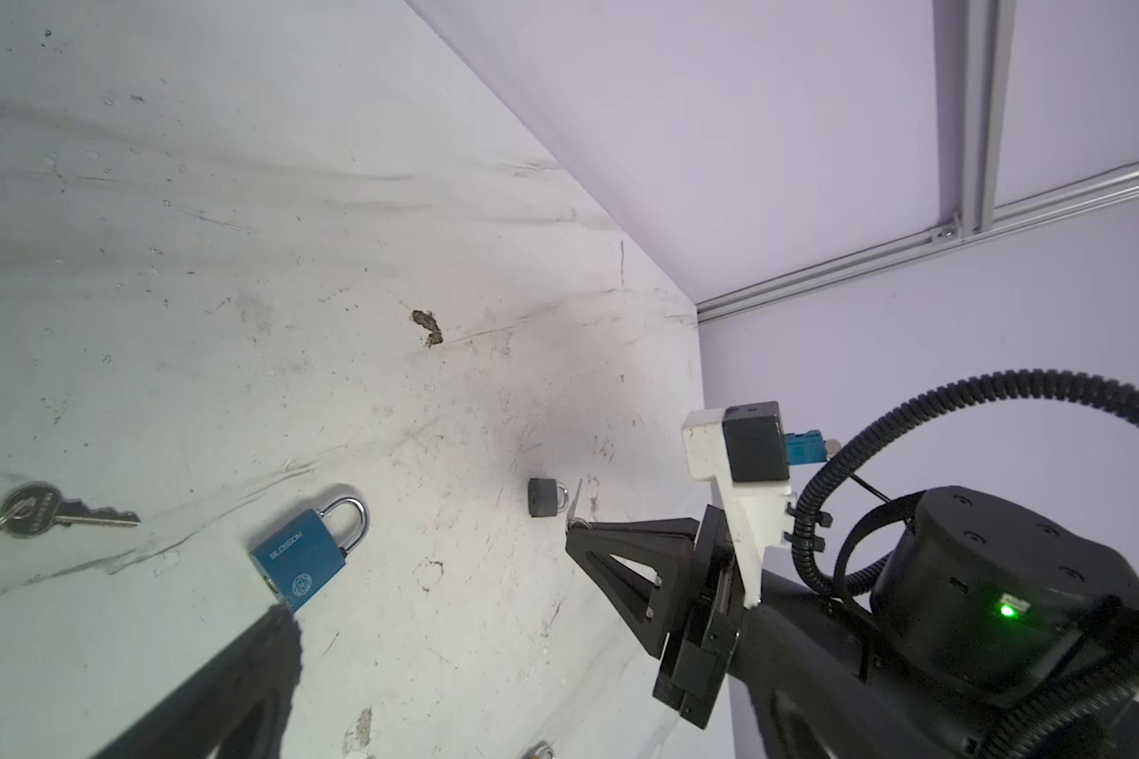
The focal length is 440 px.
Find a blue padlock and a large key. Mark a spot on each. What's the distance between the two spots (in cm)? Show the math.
Blue padlock: at (298, 558), depth ≈ 23.5 cm
Large key: at (35, 509), depth ≈ 17.9 cm
Gap in the image plane ≈ 8.7 cm
Depth gap = 23.5 − 17.9 = 5.6 cm
Straight-line distance = √(gap in the image plane² + depth gap²) = √(8.7² + 5.6²) = 10.3 cm
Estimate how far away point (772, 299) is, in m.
0.803
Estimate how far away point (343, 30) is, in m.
0.338
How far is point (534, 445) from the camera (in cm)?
41.8
